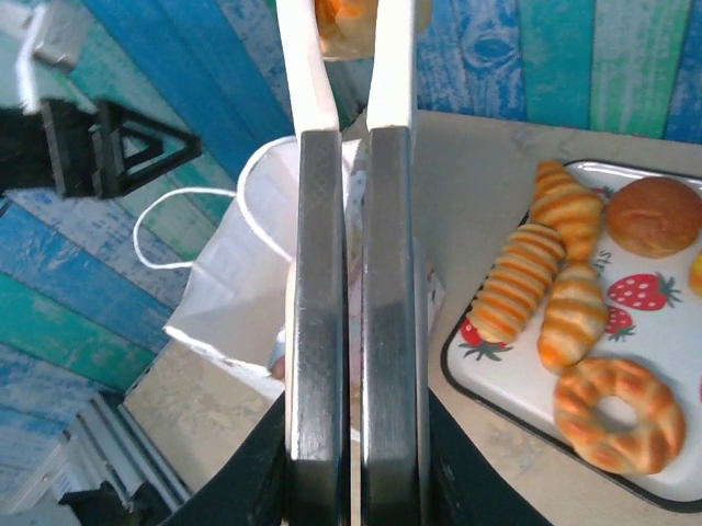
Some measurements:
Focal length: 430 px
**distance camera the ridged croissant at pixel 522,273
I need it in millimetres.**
479 millimetres.

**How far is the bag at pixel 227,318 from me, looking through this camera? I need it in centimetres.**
38.9 centimetres.

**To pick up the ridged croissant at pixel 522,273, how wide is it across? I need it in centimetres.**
6.2 centimetres.

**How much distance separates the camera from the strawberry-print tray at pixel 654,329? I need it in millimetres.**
436 millimetres.

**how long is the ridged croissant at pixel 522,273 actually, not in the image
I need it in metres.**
0.148 metres.

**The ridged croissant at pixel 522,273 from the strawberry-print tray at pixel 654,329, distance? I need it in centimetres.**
13.8 centimetres.

